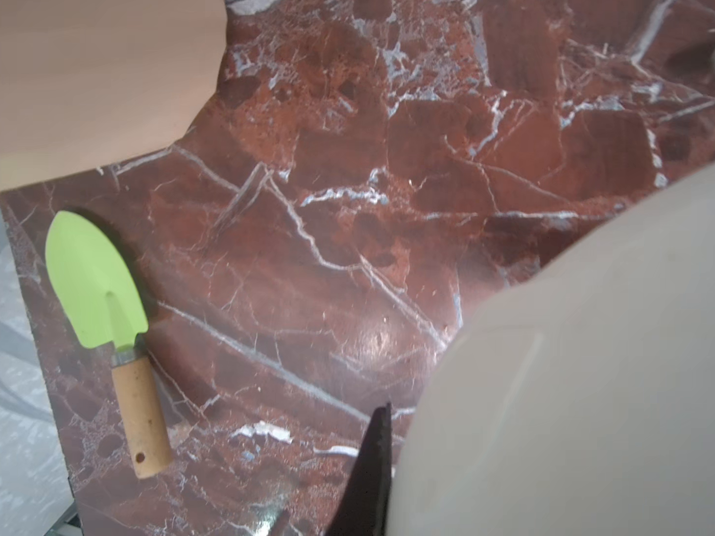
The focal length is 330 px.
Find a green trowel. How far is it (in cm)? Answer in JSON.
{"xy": [90, 277], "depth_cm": 24.3}
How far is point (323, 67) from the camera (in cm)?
18.1
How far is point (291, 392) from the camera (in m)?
0.245
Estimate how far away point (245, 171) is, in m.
0.206
